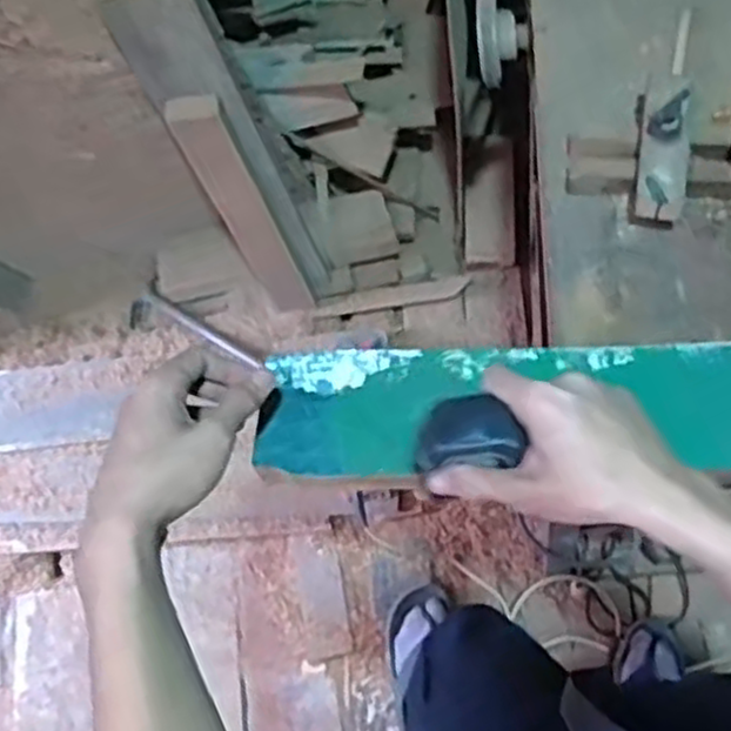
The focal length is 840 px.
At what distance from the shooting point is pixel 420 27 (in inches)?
60.09

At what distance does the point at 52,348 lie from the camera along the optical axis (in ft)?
5.104

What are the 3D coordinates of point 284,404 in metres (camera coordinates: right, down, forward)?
(-0.049, 0.026, 0.598)

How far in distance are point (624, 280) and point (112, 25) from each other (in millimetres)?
680

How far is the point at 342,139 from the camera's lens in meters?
1.359

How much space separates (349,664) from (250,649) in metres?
0.168

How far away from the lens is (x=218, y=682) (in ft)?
4.757

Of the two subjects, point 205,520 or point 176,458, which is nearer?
point 176,458

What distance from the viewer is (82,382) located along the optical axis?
1.530m

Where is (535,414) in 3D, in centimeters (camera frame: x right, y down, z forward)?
(9.7, 2.7, 45.8)

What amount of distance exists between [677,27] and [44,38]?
28.77 inches

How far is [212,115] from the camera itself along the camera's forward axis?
1.108 metres

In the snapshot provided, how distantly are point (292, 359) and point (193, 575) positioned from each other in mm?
966

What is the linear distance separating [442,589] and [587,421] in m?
1.000

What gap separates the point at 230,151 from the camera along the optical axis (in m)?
1.153

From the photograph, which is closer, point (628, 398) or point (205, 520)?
point (628, 398)

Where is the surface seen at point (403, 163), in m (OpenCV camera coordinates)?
(0.080, -0.364, 1.511)

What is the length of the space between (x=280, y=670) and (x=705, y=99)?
3.602 feet

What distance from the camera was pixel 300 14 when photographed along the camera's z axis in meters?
1.533

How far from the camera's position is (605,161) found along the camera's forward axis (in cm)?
71.5
